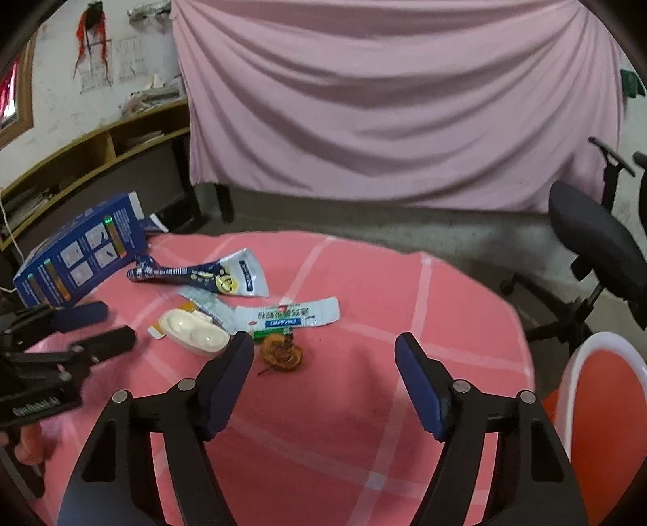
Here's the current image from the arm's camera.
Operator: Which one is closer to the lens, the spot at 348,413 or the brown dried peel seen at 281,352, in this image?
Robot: the spot at 348,413
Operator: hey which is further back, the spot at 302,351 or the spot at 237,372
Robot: the spot at 302,351
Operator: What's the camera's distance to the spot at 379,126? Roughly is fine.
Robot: approximately 73 centimeters
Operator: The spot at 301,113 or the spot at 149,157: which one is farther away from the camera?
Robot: the spot at 149,157
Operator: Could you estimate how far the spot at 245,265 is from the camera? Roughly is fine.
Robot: approximately 20 centimeters
